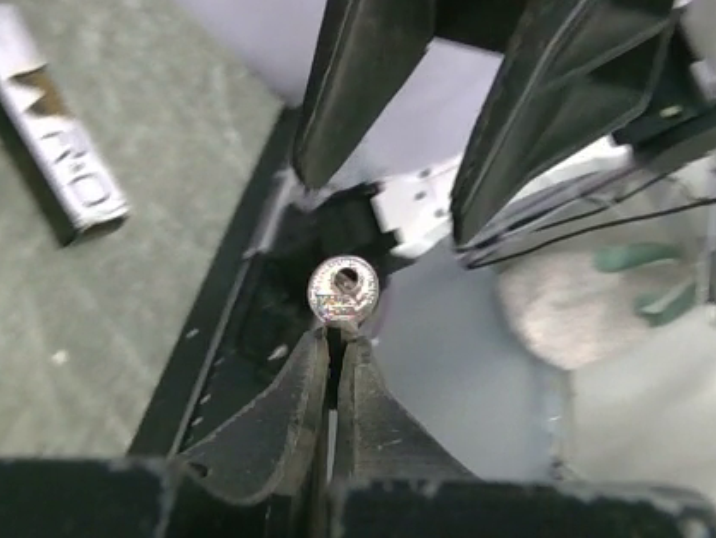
Query: Please tell me the depth of the point at 605,401 as seen from the camera.
Result: About 131.7 centimeters
Query: Depth of the point at 168,26 from the viewer?
Result: About 70.2 centimeters
Query: camera to the point at 672,5 longer than camera to the point at 105,59?
Result: No
Query: Taking 40 centimeters as the threshold, is the point at 256,242 beyond it from the camera?
Result: Yes
Query: Please tell me the depth of the point at 619,113 as seen from the camera.
Result: About 17.7 centimeters
Query: Depth reading at the point at 146,201?
Result: About 58.4 centimeters
